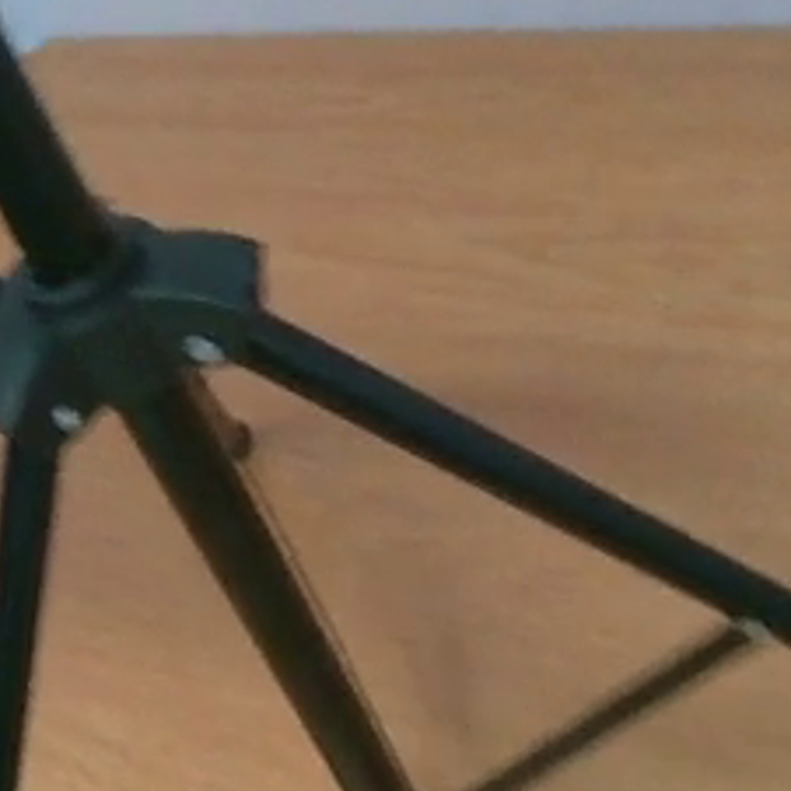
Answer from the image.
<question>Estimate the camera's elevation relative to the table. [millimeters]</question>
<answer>406 mm</answer>
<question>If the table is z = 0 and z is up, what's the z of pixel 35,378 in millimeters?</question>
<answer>250 mm</answer>
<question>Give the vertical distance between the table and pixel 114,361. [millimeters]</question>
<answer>243 mm</answer>
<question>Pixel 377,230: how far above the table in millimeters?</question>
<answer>0 mm</answer>
